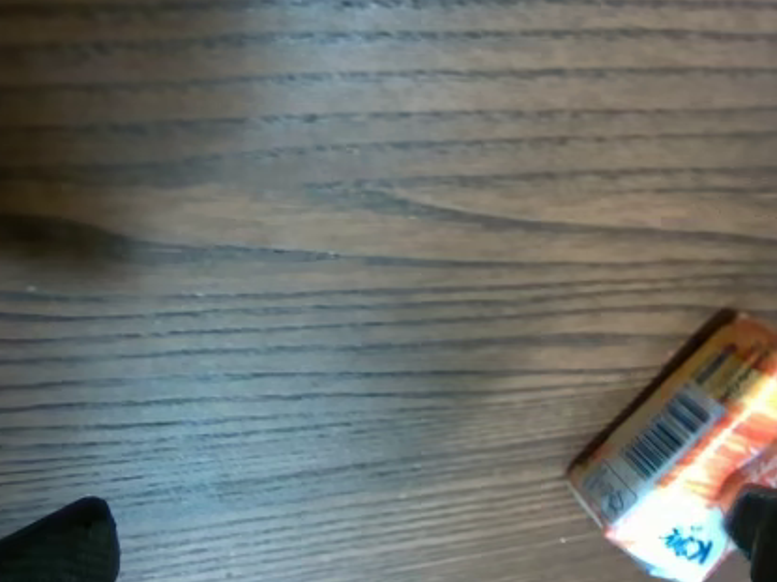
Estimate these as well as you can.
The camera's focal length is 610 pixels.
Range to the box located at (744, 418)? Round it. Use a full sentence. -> Judging by eye, the box located at (744, 418) is 16 cm from the camera.
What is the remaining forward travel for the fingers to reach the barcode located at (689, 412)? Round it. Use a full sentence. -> Moving straight along its axis, the tool tip reaches the level of the barcode located at (689, 412) after 7 cm.
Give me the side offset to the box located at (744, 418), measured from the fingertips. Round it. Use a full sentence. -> The off-center distance of the box located at (744, 418) from the gripper centerline is 9 cm to the right.
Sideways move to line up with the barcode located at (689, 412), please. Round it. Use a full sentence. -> The lateral move that lines the hand up with the barcode located at (689, 412) is 8 cm to the right.
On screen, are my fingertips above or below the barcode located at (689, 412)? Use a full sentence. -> In the frame, the fingertips are below the barcode located at (689, 412).
